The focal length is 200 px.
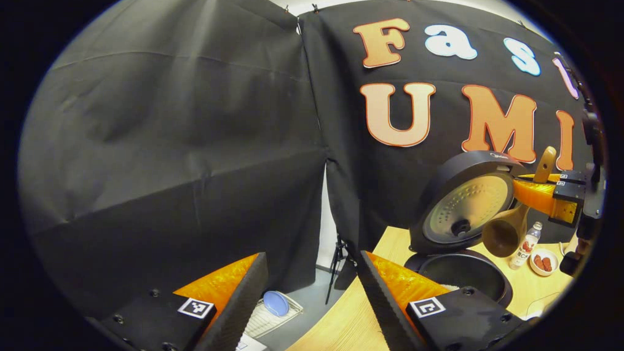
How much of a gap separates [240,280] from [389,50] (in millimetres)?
996

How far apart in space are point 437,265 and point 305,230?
772mm

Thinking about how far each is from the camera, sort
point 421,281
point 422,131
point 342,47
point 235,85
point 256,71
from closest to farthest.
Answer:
1. point 421,281
2. point 235,85
3. point 256,71
4. point 422,131
5. point 342,47

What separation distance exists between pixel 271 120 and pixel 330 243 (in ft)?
3.120

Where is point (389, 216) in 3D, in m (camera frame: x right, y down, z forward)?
(0.407, 0.244, 0.954)

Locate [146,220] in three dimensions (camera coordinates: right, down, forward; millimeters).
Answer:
(-365, 112, 310)

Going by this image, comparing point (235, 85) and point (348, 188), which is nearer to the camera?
point (235, 85)

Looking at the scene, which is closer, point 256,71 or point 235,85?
point 235,85

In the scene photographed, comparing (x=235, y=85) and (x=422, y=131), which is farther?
(x=422, y=131)

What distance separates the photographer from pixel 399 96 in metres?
0.720

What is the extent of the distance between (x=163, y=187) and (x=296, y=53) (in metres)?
0.918

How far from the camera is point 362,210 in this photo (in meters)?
1.111

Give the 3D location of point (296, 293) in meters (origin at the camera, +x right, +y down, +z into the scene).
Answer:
(-0.111, 1.000, 1.220)

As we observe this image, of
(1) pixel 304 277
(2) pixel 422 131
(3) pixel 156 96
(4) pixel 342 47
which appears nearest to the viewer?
(3) pixel 156 96

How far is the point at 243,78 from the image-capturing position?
0.555m

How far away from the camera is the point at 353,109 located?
91.4 cm

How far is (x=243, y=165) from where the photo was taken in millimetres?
571

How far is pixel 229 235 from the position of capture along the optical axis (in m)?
0.539

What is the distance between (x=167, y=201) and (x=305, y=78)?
86.7cm

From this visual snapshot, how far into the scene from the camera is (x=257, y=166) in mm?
623

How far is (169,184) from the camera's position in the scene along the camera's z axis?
0.362m

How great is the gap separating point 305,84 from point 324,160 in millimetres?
458

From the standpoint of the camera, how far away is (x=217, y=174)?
1.597ft
